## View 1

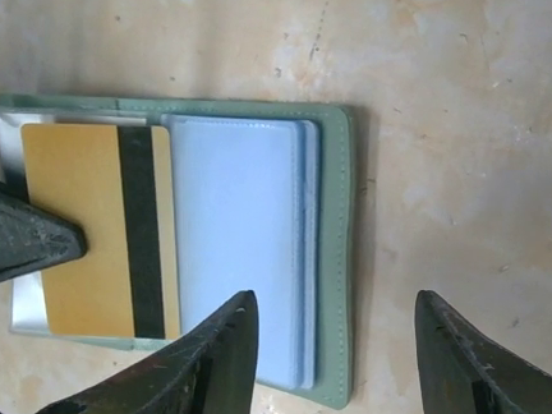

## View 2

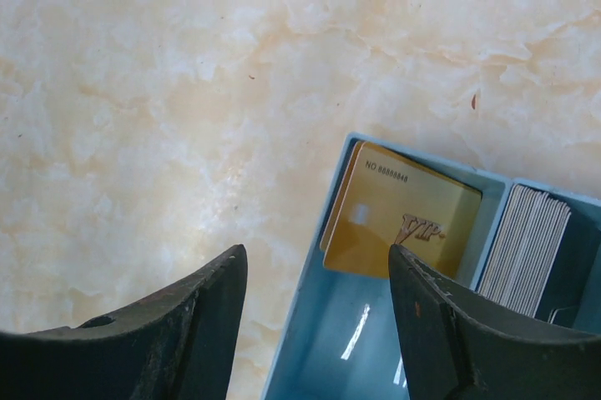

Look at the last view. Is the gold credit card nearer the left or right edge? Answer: right
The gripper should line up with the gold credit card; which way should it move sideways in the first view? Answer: left
